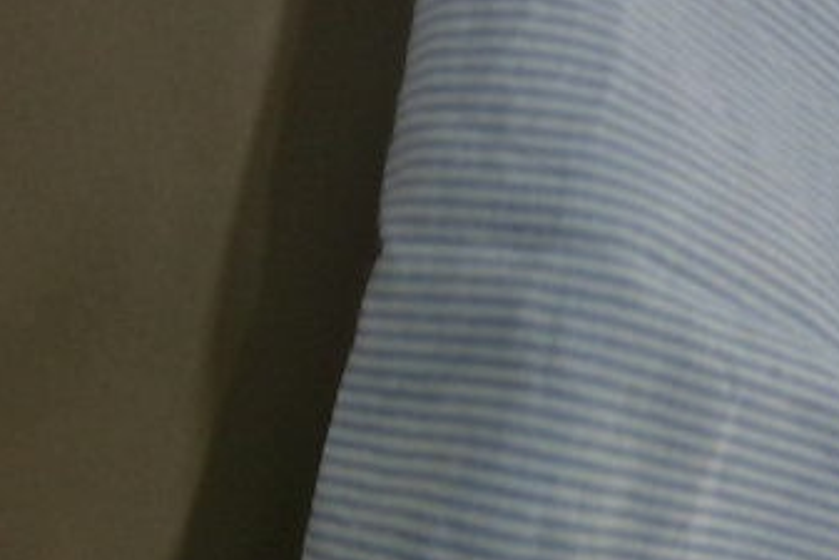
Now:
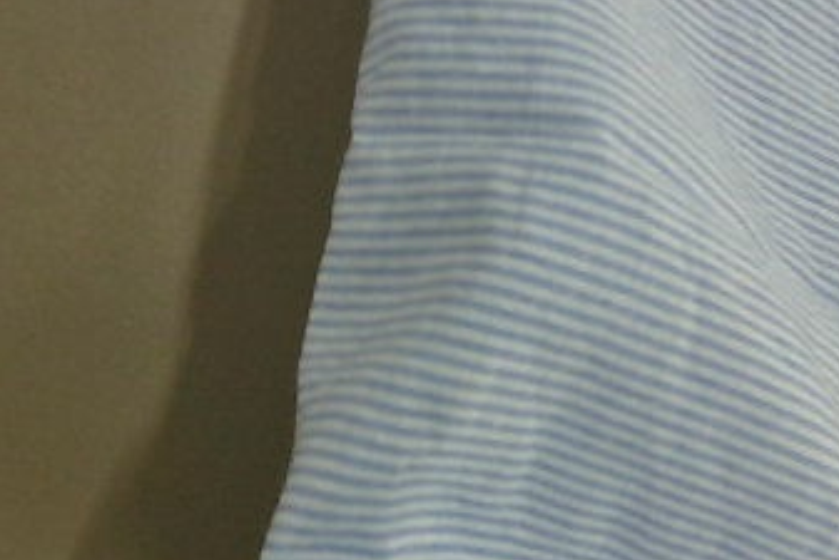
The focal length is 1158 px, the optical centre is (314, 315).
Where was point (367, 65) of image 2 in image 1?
[390, 167]
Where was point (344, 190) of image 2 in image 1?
[366, 303]
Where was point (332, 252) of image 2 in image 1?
[352, 370]
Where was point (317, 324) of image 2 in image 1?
[336, 445]
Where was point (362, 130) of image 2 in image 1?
[385, 239]
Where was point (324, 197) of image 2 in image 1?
[349, 300]
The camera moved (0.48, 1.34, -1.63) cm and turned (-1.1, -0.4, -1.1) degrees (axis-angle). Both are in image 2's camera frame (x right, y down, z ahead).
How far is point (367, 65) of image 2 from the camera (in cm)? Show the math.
Match in image 1: (390, 167)
Lens distortion: small
Corrected for the turn = (390, 167) rotated by (1.1, 0.4, 1.1) degrees = (401, 146)
Disparity in y = 146 - 65 = 81 px
Pixels from centre = 146 - 315 = -169 px
Depth = (focal length × move down - pixels from centre × move ahead) / disparity = (1158 × 1.34 - (-169) × (-1.63)) / 81 = (1551.72 - 275.47) / 81 = 1276.25 / 81 = 15.8 cm
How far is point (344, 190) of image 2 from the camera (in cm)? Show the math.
Match in image 1: (366, 303)
Lens distortion: small
Corrected for the turn = (366, 303) rotated by (1.1, 0.4, 1.1) degrees = (375, 282)
Disparity in y = 282 - 190 = 92 px
Pixels from centre = 282 - 315 = -33 px
Depth = (focal length × move down - pixels from centre × move ahead) / disparity = (1158 × 1.34 - (-33) × (-1.63)) / 92 = (1551.72 - 53.79) / 92 = 1497.93 / 92 = 16.3 cm
